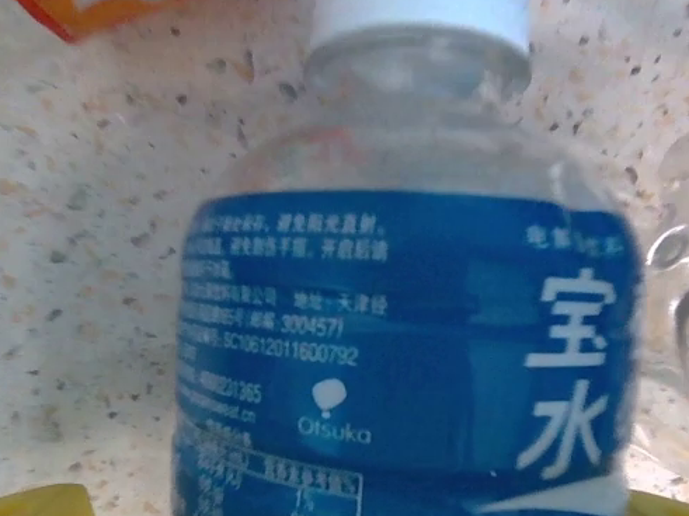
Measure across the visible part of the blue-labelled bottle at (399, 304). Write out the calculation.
True size: about 5.5 cm
Opposite edges: (181, 290), (637, 320)
Apparent size = sqrt((637 - 181)^2 + (320 - 290)^2) = 457 px
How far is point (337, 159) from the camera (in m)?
0.061
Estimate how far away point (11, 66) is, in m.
0.101
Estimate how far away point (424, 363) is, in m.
0.051
